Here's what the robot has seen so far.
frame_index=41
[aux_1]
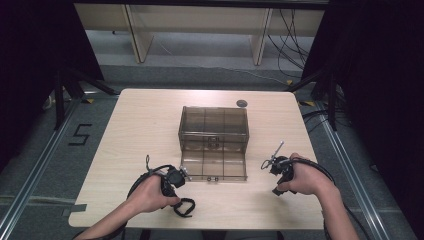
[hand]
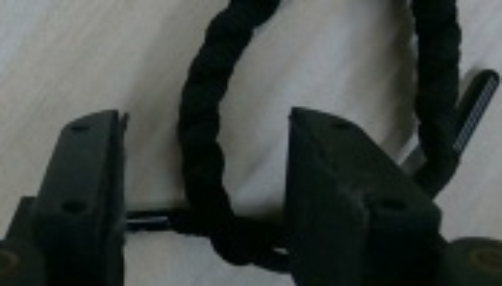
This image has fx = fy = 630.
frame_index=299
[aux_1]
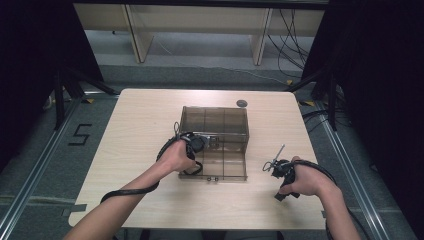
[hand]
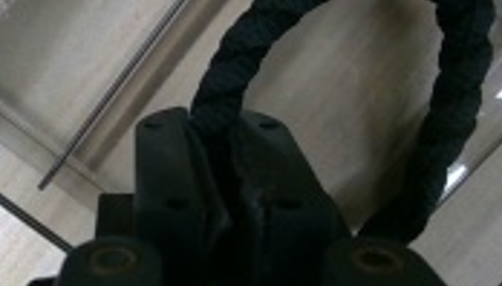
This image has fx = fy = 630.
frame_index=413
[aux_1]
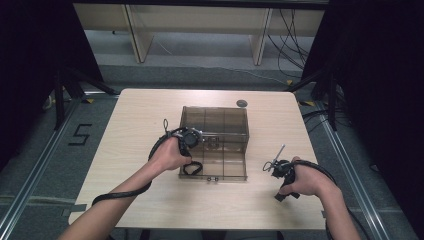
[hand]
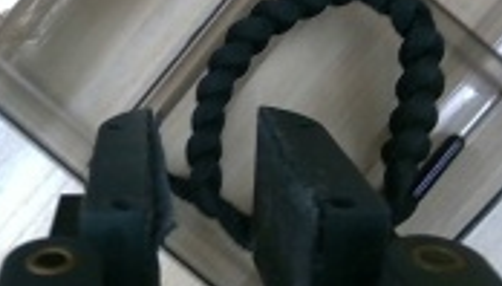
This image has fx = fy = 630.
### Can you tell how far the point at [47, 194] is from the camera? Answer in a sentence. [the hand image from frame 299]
From the look of it, the point at [47, 194] is 12.9 cm from the camera.

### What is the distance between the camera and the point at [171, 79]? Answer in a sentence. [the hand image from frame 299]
The point at [171, 79] has a depth from the camera of 12.3 cm.

